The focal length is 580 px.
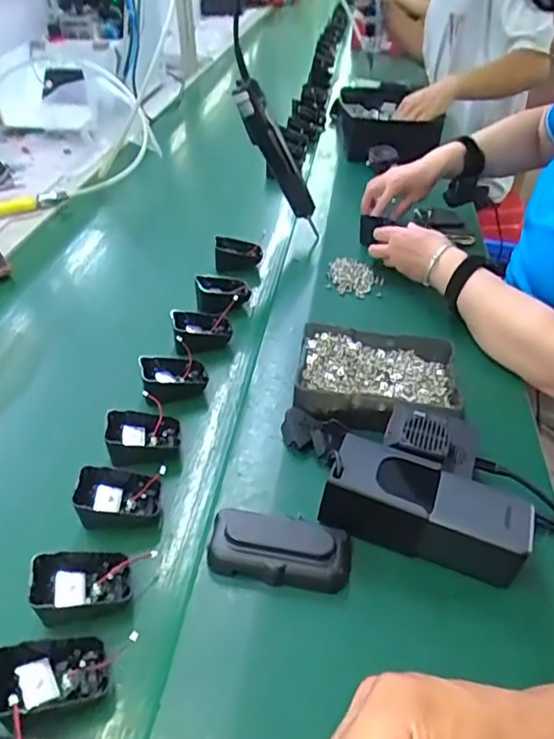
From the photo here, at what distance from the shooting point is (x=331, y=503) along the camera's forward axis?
0.461 meters

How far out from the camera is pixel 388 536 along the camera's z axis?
45.5cm

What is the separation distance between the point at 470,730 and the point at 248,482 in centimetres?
30.4

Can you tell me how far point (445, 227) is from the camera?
0.917 m

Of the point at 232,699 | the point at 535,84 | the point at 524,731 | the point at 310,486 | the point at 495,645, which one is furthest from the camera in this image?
the point at 535,84

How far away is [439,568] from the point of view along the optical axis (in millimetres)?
454

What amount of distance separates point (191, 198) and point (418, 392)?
0.910m

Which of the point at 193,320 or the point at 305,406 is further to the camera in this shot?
the point at 193,320

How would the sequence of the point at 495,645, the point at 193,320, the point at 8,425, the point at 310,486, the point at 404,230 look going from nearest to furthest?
the point at 495,645, the point at 310,486, the point at 8,425, the point at 193,320, the point at 404,230

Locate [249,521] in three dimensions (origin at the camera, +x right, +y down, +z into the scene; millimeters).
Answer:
(-22, 119, 451)

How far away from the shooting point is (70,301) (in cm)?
81.8

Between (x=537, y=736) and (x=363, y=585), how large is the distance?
8.10 inches

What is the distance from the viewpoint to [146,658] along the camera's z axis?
1.308ft

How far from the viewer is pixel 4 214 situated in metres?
0.937

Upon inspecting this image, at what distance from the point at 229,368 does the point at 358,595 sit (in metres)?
0.302

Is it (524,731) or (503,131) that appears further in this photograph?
(503,131)

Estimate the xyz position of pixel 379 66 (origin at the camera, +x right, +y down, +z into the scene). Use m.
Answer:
(0.296, -0.878, 1.673)

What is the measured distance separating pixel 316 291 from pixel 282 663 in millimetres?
497

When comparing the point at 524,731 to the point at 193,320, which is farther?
the point at 193,320

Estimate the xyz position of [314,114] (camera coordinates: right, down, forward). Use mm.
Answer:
(88, -593, 1344)

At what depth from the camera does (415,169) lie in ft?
3.031

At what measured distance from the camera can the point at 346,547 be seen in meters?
0.447

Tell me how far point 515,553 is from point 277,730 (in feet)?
0.673
